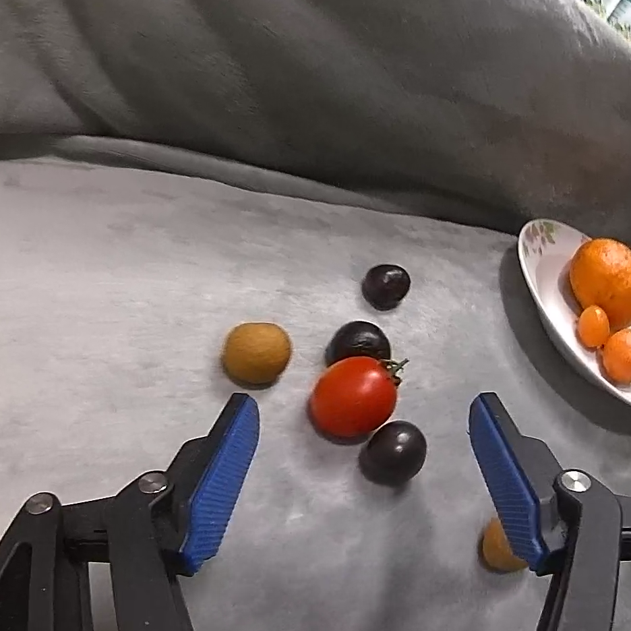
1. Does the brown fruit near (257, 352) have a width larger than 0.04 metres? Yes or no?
no
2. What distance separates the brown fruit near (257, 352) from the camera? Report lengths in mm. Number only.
151
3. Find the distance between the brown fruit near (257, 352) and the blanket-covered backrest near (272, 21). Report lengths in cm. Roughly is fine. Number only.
16
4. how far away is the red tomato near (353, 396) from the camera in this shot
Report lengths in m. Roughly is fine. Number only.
0.15
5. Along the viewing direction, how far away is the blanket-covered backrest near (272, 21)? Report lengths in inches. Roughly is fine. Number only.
7
